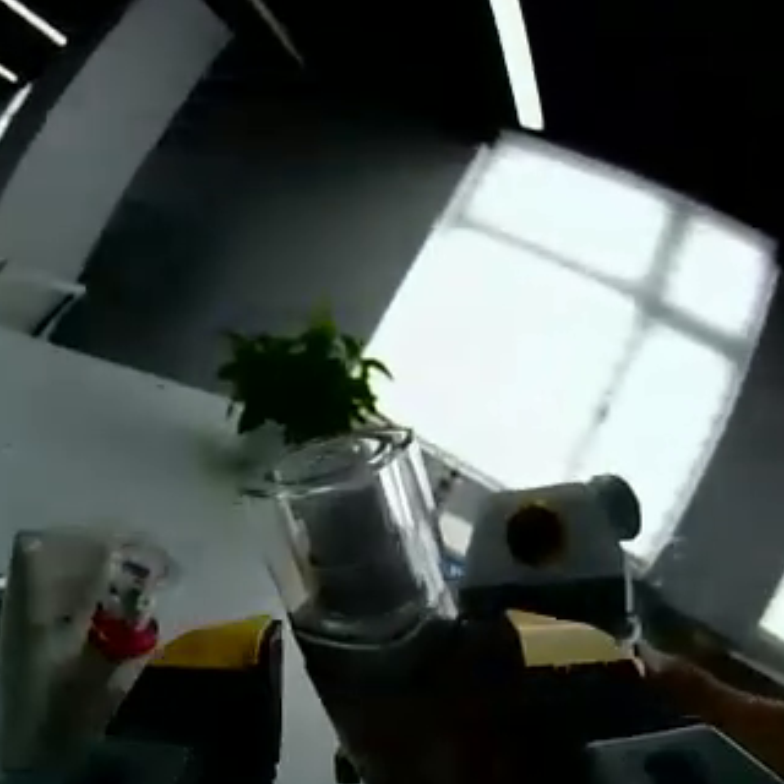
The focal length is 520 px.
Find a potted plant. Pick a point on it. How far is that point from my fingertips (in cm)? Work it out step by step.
Where the fingertips would meet: pixel (362, 600), depth ~ 12.4 cm
Potted plant: pixel (302, 385), depth ~ 104.2 cm
Ahead = object depth - fingertip depth = 104.2 - 12.4 = 91.8 cm
Right of the fingertips ~ -13.8 cm
Down from the fingertips ~ -7.9 cm
Distance = sqrt(ahead**2 + right**2 + down**2) = sqrt(91.8**2 + (-13.8)**2 + (-7.9)**2) = 93.2 cm
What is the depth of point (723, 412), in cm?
204.1
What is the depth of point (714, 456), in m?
2.024
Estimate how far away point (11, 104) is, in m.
3.598
